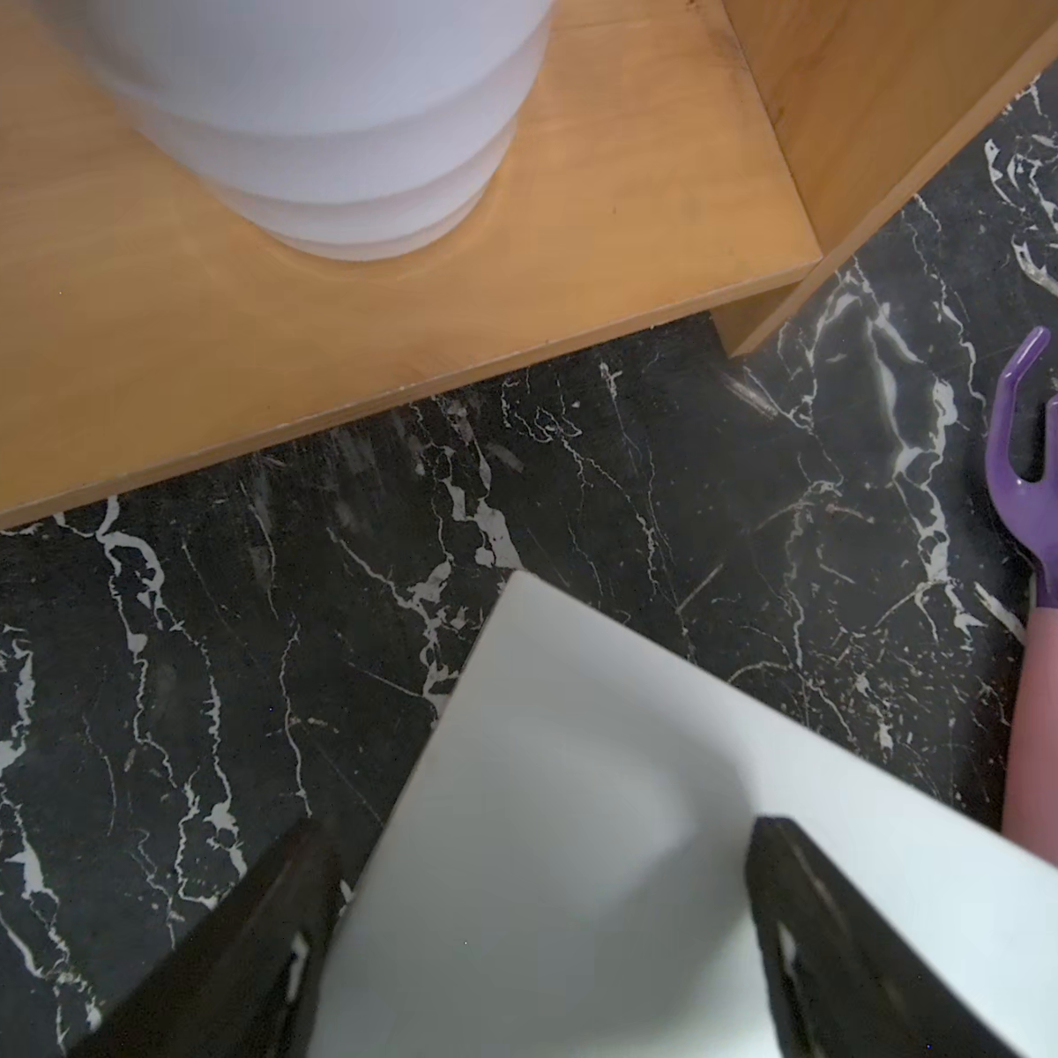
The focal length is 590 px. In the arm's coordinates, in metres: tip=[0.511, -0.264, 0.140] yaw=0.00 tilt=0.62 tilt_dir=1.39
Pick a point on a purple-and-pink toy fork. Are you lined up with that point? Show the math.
Purple-and-pink toy fork: at (1056, 514)
Going straight down, the gripper lands at: (548, 852)
Offset right in the image: about 0.236 m
Offset up in the image: about 0.074 m
Image right, in the arm's axes = (cos(yaw), sin(yaw)) = (cos(0.00), sin(0.00)) = (1.000, 0.000)
Image up, in the arm's axes = (-sin(yaw), cos(yaw)) = (0.000, 1.000)
Move = offset right * image right + offset up * image up = 0.236 * (1.000, 0.000) + 0.074 * (0.000, 1.000) = (0.236, 0.074) m
Target = tip + move = (0.511, -0.264) + (0.236, 0.074) = (0.747, -0.190) m
Length of the move = sqrt(0.236^2 + 0.074^2) = 0.247 m
Lined up (within 0.02 m)? 0.247 >= 0.02, so no
